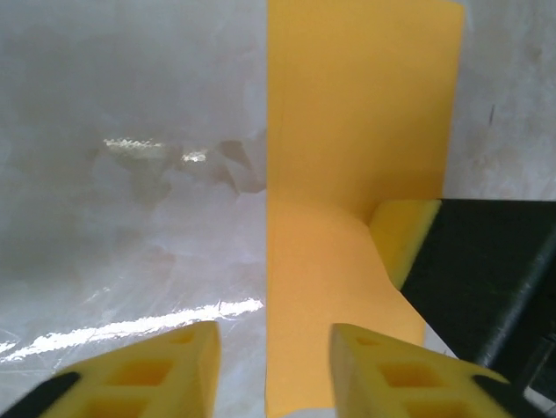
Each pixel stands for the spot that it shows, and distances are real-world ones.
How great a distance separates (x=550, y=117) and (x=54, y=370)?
34.2cm

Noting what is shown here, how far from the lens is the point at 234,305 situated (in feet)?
0.471

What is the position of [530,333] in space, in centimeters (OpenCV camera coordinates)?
(7.3, 3.6, 9.9)

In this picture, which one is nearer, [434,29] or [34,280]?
[34,280]

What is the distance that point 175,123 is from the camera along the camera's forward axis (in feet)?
0.379

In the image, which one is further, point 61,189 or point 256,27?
point 256,27

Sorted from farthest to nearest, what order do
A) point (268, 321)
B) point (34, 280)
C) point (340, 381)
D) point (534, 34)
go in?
point (534, 34) > point (268, 321) > point (34, 280) > point (340, 381)

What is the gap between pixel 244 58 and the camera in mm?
124

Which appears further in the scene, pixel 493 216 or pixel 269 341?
pixel 269 341

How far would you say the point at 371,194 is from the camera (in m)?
0.174

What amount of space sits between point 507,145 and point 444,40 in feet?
0.327

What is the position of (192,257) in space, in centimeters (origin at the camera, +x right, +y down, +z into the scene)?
(-3.2, 1.8, 12.9)

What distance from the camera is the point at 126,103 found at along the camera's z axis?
0.349 feet

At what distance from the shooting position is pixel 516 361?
0.100m

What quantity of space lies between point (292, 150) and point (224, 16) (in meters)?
0.055

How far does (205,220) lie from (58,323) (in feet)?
0.189

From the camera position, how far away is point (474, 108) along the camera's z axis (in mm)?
208

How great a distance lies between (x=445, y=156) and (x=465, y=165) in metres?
0.023

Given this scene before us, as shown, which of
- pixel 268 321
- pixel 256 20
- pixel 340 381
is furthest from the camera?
pixel 268 321

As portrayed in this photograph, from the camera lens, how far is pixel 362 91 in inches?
6.20

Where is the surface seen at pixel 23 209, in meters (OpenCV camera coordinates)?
(-0.073, 0.000, 0.097)

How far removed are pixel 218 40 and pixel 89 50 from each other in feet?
0.134

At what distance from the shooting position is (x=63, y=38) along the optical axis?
95 millimetres
